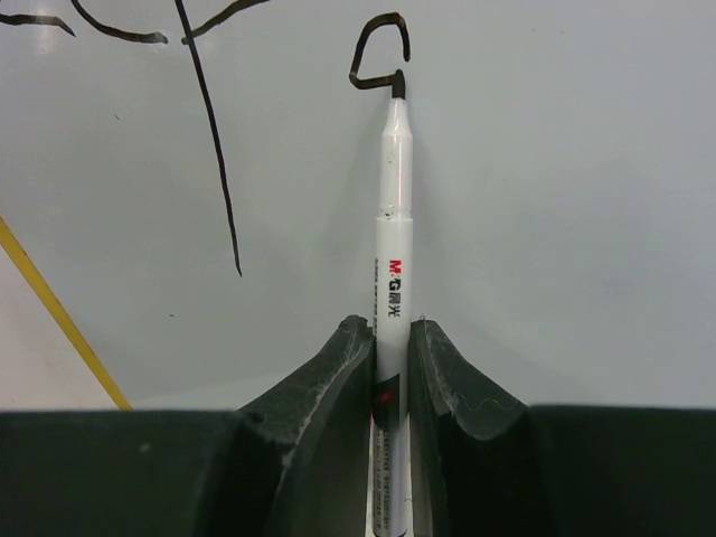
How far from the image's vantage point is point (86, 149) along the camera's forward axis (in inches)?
5.87

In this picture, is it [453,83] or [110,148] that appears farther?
[110,148]

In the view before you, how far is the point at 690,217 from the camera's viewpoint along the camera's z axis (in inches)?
5.35

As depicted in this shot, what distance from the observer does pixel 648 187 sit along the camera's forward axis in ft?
0.433

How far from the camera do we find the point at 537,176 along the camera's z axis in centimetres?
13.4

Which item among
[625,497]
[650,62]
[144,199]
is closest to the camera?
[625,497]

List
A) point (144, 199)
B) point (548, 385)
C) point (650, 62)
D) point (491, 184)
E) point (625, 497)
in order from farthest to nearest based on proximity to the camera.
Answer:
1. point (548, 385)
2. point (144, 199)
3. point (491, 184)
4. point (650, 62)
5. point (625, 497)

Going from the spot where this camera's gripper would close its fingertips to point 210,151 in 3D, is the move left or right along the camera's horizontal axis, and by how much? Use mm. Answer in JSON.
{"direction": "left", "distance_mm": 52}

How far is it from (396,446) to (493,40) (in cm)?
10.7

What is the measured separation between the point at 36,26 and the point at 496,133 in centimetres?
11.9

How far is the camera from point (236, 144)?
141 mm

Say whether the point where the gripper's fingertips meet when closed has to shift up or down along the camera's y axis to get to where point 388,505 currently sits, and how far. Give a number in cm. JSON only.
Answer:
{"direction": "down", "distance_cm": 4.7}

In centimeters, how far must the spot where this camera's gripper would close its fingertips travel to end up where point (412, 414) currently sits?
3.8

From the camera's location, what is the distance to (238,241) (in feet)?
0.544

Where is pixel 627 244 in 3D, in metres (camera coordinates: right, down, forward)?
(0.085, -0.008, 0.145)

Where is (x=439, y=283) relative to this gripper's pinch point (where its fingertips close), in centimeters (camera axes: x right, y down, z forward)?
(1.8, -1.3, 1.8)

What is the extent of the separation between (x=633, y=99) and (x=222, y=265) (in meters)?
0.137

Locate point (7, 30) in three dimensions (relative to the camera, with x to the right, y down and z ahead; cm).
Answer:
(-8.7, -5.9, 12.8)

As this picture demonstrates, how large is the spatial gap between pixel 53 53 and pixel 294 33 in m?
0.064

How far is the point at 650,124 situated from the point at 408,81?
0.064 m

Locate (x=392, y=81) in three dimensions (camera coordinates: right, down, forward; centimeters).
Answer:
(0.9, -4.8, 12.3)

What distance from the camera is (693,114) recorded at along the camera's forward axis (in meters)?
0.117

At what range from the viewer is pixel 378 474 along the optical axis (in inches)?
5.20

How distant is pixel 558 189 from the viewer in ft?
0.447

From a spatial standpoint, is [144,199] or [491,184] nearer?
[491,184]

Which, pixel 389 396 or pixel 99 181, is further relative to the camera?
pixel 99 181

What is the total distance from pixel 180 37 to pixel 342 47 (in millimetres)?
40
